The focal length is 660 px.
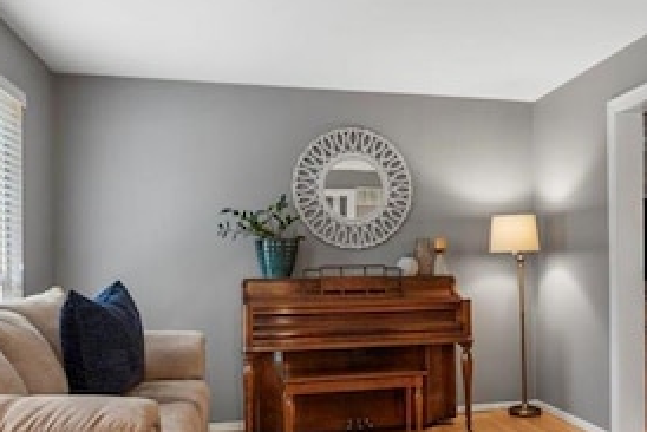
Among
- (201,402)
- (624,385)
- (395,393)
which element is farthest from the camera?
(395,393)

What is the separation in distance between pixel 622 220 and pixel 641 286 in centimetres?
42

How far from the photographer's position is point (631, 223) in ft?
12.5

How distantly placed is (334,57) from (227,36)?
0.65 meters

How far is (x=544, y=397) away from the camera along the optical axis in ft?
15.4

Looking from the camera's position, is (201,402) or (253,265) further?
(253,265)

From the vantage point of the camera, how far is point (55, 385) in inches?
103

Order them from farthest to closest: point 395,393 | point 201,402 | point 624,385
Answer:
point 395,393 → point 624,385 → point 201,402

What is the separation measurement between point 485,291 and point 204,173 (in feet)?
7.19

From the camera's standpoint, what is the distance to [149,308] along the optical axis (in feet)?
15.2

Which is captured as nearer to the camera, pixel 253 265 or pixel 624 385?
pixel 624 385

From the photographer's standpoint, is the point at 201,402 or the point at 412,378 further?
the point at 412,378

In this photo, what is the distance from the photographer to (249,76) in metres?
4.64

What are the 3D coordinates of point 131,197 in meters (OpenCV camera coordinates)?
(-1.23, -0.09, 4.68)

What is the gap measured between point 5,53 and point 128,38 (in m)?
0.61

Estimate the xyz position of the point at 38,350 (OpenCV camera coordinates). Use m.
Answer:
(-1.05, 0.53, 2.65)

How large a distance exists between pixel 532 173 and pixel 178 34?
2702 millimetres

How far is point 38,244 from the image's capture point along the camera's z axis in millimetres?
4317

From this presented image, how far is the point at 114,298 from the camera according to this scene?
10.9ft

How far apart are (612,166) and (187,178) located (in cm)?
278

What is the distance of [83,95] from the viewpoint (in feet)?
15.5

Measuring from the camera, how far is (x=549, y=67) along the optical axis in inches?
167

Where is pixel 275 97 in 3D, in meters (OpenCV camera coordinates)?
(-0.29, -0.79, 4.84)
